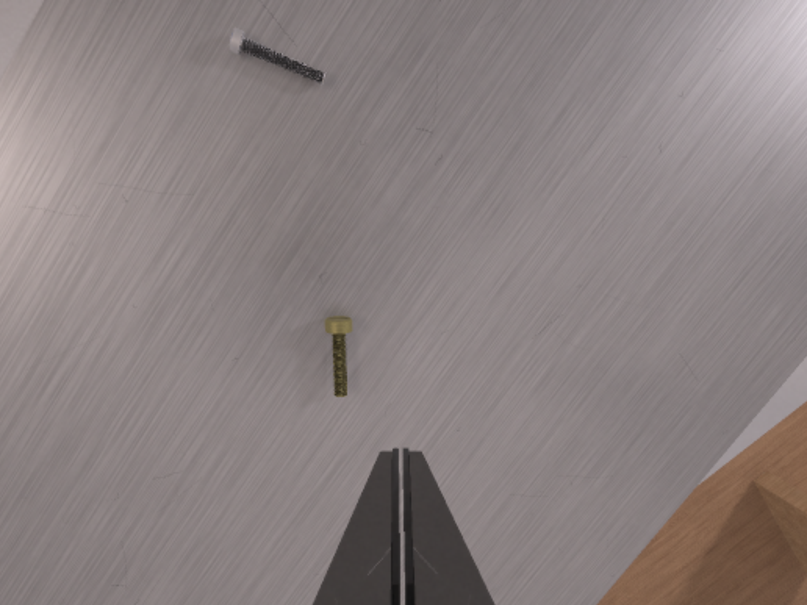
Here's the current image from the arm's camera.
Across and up/down, how far is the bolt at <271, 55> from where the TCP is pointing? -> left by 4.4 centimeters / up by 8.6 centimeters
How much more must the gripper move forward for its fingers to be level with the bolt at <271, 55>? -> 12.3 centimeters
Alignment to point <518, 551>, two components please: lateral and vertical. -> right by 6.3 centimeters / down by 14.3 centimeters
Tell me how much farther the gripper must advance to line up with the bolt at <340, 350>. -> 10.4 centimeters
